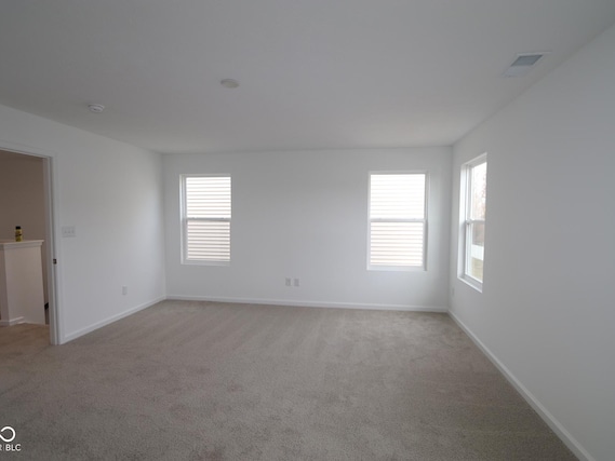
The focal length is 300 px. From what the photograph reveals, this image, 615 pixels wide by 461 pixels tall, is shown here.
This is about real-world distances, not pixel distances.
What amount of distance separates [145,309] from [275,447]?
362 centimetres

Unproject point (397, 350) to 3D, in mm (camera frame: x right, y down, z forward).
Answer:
(972, 1297, 3247)

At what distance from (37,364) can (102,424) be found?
1.47 m

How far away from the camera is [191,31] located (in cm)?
167

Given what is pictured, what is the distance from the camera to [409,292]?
4.58m

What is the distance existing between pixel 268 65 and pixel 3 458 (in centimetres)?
293

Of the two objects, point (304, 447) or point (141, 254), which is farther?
point (141, 254)

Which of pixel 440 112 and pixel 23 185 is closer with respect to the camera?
pixel 440 112

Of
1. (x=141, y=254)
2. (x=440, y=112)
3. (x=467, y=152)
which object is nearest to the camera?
(x=440, y=112)

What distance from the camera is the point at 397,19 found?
155cm

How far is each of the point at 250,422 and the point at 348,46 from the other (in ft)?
8.37

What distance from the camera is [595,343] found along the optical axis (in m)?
1.70

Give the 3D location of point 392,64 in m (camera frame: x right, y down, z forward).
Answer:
(0.57, -1.11, 2.00)

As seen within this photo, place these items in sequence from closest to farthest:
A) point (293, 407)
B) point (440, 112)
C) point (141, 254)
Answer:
1. point (293, 407)
2. point (440, 112)
3. point (141, 254)

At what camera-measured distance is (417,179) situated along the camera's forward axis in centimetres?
458

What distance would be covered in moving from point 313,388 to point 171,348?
1717mm

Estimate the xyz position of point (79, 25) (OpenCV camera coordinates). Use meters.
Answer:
(-1.22, -1.10, 1.63)

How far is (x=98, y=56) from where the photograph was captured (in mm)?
1947

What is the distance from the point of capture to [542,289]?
2.18 m

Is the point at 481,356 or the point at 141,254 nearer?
the point at 481,356

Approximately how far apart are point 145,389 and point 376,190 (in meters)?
3.79

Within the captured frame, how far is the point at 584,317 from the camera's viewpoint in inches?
70.1

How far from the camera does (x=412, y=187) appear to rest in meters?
4.60
